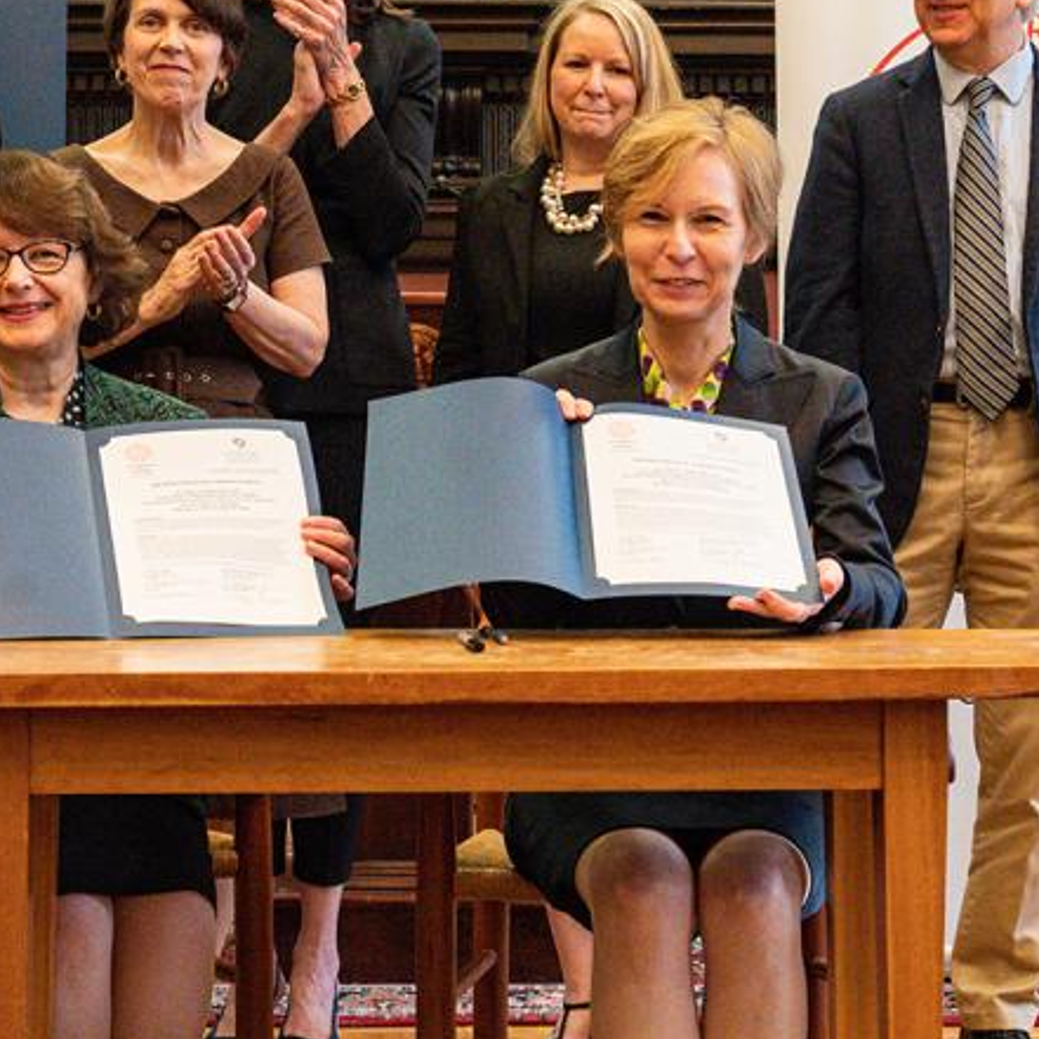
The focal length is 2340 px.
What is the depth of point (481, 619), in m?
2.242
